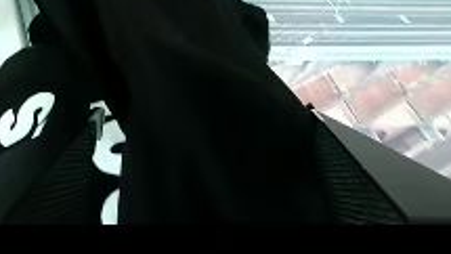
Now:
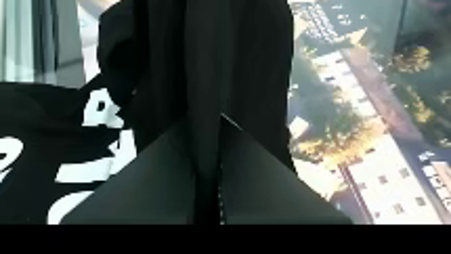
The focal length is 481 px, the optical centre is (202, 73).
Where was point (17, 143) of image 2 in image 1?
[50, 97]
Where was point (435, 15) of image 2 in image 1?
out of view
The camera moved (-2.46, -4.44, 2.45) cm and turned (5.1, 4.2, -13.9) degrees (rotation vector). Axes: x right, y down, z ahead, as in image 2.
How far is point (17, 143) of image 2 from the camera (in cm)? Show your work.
Same point in image 1: (50, 97)
Lens distortion: small
With the camera's turn undone = (50, 97) rotated by (-5.1, -4.2, 13.9) degrees = (3, 98)
Disparity in y = 98 - 143 = -45 px
Pixels from centre = 98 - 73 = 25 px
Depth = (focal length · move down - pixels from centre · move ahead) / disparity = (481 · (-4.44) - 25 · 2.45) / (-45) = (-2135.64 - 61.25) / (-45) = -2196.89 / (-45) = 48.8 cm
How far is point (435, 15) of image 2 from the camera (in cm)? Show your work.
Same point in image 1: out of view, so can't triangulate
Depth by eye ≈ 56.0 cm
